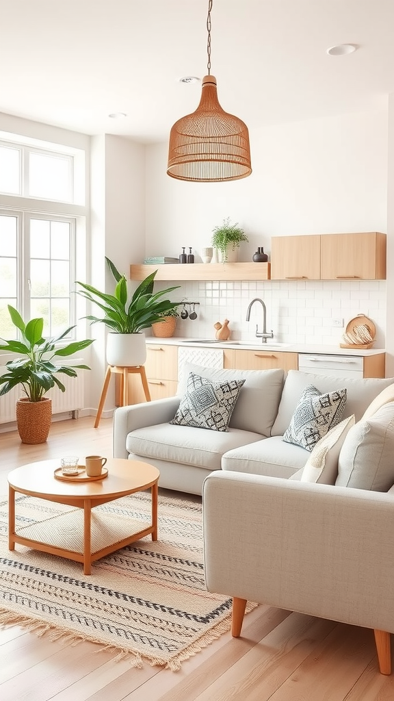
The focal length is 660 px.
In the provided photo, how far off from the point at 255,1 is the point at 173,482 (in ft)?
9.58

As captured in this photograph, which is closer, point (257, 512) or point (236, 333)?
point (257, 512)

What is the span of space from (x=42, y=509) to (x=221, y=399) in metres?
1.32

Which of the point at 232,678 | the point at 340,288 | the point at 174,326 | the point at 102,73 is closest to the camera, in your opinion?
the point at 232,678

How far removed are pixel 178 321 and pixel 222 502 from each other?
5141 mm

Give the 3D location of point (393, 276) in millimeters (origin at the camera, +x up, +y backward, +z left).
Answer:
(635, -5723, -1698)

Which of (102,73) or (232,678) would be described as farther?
(102,73)

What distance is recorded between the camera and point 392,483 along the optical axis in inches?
98.1

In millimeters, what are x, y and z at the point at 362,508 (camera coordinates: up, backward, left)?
(-538, -2250, -563)

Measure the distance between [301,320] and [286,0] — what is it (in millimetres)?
3313

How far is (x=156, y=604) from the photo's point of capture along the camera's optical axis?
9.39 feet

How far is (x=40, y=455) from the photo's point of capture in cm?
548

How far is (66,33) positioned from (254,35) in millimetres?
1224

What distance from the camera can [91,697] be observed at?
2201mm

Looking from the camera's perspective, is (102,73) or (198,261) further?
(198,261)

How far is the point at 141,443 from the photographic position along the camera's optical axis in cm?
429

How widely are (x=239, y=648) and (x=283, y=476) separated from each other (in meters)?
1.22

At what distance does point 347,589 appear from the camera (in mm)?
2291

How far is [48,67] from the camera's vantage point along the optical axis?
4.94 meters

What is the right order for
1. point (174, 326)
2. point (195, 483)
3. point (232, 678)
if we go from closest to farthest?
1. point (232, 678)
2. point (195, 483)
3. point (174, 326)

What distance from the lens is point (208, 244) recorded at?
7.23 m

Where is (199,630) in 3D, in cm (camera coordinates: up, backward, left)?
(-112, -265, -1)

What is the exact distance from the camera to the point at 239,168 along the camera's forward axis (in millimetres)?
3465
